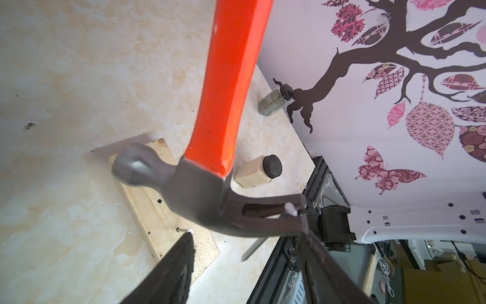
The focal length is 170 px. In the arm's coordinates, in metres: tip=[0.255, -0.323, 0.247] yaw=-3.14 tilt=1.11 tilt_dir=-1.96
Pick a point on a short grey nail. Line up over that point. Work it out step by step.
Short grey nail: at (290, 210)
Spot straight below the gripper: (245, 241)
Offset right in the picture ≈ 0.009 m
Offset up in the picture ≈ 0.014 m
Picture right, in the arm's axes = (cos(yaw), sin(yaw)) = (cos(-3.14), sin(-3.14)) = (-1.000, -0.002)
Picture up, in the arm's axes = (-sin(yaw), cos(yaw)) = (0.002, -1.000)
Move = offset right × picture right + offset up × picture up = 0.009 × (-1.000, -0.002) + 0.014 × (0.002, -1.000) = (-0.009, -0.014) m
Goal = tip + move = (0.255, -0.323) + (-0.009, -0.014) = (0.246, -0.337) m
Length of the move = √((-0.009)² + (-0.014)²) = 0.017 m
Lined up before moving (within 0.02 m)? 0.017 < 0.02, so yes
